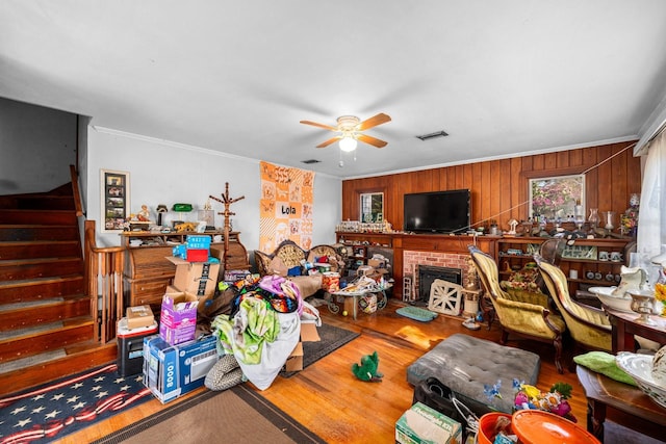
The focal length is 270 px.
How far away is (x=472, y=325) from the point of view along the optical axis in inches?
145

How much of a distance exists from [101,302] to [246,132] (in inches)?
97.7

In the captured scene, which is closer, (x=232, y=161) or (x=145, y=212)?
(x=145, y=212)

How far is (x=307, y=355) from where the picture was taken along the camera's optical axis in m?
2.91

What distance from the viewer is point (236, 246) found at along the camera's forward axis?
13.5ft

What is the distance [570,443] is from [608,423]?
591 millimetres

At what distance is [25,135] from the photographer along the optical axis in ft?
12.8

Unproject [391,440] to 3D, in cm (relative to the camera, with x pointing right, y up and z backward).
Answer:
(39, -145, -179)

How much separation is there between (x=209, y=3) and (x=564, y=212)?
485 centimetres

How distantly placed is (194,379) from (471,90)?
3.38 metres

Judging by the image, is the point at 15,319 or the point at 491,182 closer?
the point at 15,319

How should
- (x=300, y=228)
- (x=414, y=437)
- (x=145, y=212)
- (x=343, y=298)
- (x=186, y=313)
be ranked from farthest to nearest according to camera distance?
(x=300, y=228) → (x=343, y=298) → (x=145, y=212) → (x=186, y=313) → (x=414, y=437)

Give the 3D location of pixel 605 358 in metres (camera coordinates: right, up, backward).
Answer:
(1.32, -0.66, -1.32)

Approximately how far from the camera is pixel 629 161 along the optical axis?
3.46 m

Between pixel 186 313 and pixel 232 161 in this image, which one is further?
pixel 232 161

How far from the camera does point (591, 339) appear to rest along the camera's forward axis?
251 centimetres

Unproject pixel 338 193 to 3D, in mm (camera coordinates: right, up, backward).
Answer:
(138, 679, -6535)

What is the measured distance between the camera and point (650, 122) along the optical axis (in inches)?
109

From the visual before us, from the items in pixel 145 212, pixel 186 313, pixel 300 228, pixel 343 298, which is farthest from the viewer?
pixel 300 228

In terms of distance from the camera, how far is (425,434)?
1.54 meters

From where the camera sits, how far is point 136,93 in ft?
7.64

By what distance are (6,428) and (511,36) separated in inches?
162

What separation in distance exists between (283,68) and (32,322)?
11.2ft
